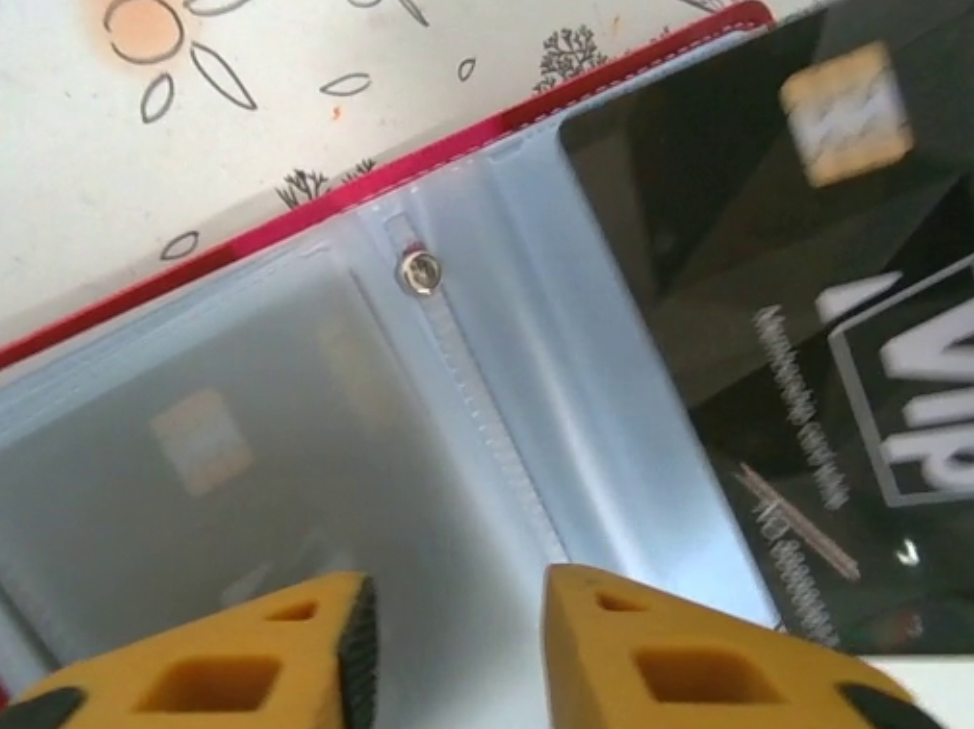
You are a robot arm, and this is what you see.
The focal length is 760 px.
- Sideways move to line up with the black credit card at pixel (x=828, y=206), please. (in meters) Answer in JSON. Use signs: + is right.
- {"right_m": 0.038}
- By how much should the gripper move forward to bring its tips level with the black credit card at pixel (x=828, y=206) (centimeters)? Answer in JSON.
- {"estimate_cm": 0.6}
